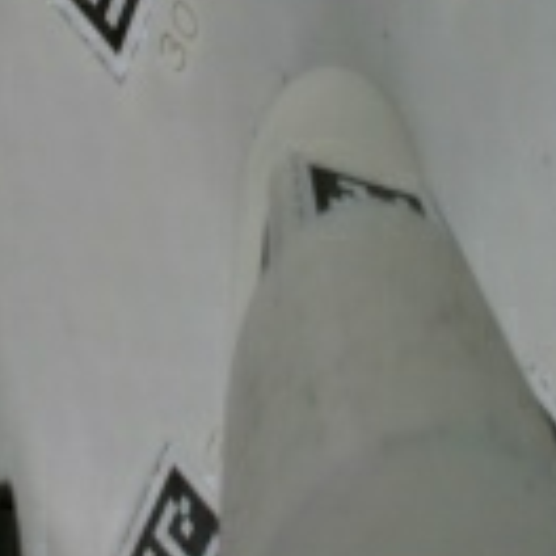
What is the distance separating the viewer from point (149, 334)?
16.2 cm

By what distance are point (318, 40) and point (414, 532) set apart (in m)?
0.093

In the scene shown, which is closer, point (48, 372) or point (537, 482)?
point (537, 482)

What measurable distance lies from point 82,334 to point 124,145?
0.030 metres

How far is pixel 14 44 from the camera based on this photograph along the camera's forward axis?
0.147 m

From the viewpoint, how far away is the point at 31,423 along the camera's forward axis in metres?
0.167

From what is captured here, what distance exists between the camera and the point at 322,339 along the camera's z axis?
7.8 centimetres

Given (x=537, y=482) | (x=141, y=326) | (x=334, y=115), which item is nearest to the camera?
(x=537, y=482)

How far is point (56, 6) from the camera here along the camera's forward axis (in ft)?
0.477

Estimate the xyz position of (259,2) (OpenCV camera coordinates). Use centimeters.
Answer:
(-0.4, -3.4, 14.5)

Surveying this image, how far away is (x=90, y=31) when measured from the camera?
0.147 metres

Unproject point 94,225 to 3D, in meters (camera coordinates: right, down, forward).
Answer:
(-0.043, -0.007, 0.156)

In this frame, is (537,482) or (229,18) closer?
(537,482)

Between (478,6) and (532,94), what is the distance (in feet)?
0.056

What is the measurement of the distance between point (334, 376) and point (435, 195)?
0.291 feet

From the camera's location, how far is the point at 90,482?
0.171m

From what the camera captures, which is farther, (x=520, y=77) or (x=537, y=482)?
(x=520, y=77)

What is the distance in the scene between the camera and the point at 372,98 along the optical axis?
0.483 ft

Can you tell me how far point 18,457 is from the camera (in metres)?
0.169

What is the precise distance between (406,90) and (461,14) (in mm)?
15

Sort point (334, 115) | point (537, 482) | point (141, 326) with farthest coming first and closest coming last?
1. point (141, 326)
2. point (334, 115)
3. point (537, 482)

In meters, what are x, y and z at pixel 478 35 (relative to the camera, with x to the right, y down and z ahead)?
(0.044, -0.030, 0.147)

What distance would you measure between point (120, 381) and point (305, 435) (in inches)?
4.11
